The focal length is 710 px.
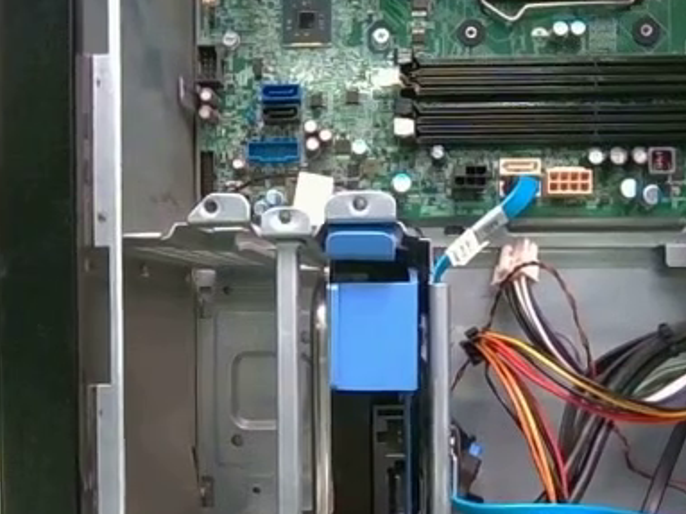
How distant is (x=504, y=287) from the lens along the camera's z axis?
0.310m

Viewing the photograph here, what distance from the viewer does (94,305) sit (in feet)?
0.542

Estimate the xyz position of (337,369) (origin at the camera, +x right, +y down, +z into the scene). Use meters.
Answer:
(-0.001, 0.027, 0.170)

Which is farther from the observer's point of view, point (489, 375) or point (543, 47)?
point (543, 47)

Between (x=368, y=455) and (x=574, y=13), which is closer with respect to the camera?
(x=368, y=455)

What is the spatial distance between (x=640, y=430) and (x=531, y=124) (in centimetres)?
14.5

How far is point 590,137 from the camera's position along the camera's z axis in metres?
0.306

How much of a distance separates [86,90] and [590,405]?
185 millimetres

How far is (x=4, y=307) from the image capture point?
161 mm

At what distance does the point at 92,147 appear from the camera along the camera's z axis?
0.554 feet

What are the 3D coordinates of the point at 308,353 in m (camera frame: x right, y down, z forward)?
(-0.009, 0.025, 0.178)

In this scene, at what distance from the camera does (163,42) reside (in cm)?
28.9

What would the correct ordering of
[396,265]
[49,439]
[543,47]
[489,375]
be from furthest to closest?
[543,47] > [489,375] > [396,265] > [49,439]

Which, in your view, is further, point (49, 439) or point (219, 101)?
point (219, 101)

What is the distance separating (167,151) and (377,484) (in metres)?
0.172

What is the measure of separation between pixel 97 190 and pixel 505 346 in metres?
0.159

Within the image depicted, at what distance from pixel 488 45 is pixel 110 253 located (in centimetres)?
21.3

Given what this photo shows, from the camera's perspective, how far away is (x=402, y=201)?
316 mm

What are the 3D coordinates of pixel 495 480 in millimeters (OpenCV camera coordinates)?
(70, 103, 317)

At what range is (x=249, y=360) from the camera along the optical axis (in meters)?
0.329

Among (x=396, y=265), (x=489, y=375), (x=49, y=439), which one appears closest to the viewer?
(x=49, y=439)

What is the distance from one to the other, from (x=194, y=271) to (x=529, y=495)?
0.605ft

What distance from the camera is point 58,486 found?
0.516 feet
